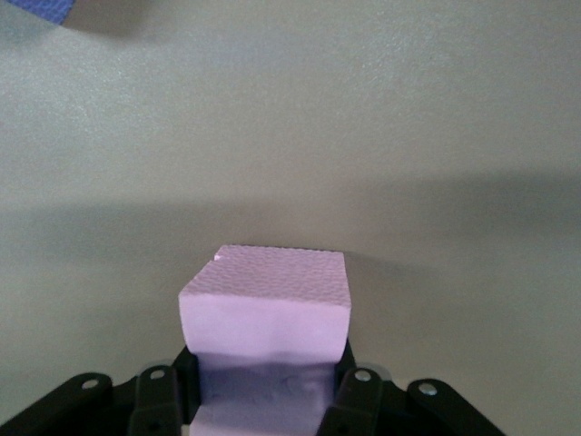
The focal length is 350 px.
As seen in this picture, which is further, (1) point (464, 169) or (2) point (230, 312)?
(1) point (464, 169)

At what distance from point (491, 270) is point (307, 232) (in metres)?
0.096

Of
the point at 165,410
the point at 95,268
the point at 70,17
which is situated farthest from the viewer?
the point at 95,268

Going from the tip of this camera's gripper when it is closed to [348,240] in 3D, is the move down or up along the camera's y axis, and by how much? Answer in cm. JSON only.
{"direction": "up", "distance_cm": 5.3}

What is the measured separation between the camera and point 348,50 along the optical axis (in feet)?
0.508

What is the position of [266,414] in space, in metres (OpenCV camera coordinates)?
(-0.011, 0.076, 0.138)

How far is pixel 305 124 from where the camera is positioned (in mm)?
162

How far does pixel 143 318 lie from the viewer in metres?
0.185

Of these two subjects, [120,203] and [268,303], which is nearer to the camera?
[268,303]

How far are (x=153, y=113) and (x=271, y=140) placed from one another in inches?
2.20

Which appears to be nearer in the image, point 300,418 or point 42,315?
point 300,418

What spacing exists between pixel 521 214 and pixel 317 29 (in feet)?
0.428

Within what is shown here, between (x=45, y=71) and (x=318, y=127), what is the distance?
0.127m

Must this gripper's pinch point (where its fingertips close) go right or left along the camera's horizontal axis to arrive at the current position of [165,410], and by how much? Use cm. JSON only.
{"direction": "left", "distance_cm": 2.3}

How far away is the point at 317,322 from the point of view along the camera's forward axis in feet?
0.410

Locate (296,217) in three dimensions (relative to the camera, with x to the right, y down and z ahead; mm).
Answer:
(1, -2, 172)

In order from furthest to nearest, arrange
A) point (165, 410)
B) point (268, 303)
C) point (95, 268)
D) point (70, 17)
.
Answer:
point (95, 268), point (70, 17), point (268, 303), point (165, 410)

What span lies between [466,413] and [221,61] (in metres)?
0.160

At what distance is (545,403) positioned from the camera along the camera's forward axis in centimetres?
19.4

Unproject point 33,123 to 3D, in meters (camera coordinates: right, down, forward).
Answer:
(-0.122, -0.047, 0.164)

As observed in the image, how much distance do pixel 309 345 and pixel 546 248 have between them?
0.133 meters

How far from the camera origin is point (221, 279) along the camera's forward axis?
0.454 ft

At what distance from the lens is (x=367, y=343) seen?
0.187 metres

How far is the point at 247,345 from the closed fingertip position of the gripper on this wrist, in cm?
3.9

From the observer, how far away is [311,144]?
164mm

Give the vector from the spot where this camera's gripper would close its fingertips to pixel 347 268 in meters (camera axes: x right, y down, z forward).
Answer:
(0.037, -0.039, 0.014)

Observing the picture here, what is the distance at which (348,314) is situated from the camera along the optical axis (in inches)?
4.84
